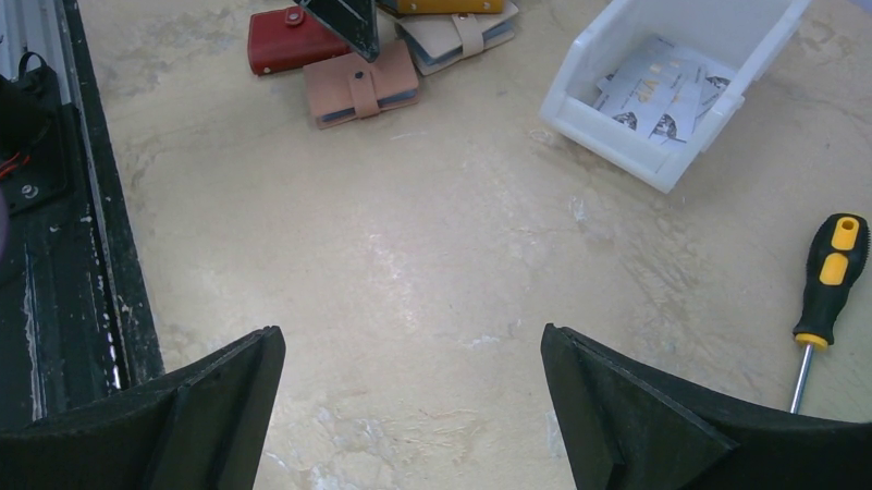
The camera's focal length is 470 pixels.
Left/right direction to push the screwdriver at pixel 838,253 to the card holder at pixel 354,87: left.
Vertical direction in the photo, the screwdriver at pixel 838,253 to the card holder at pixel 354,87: up.
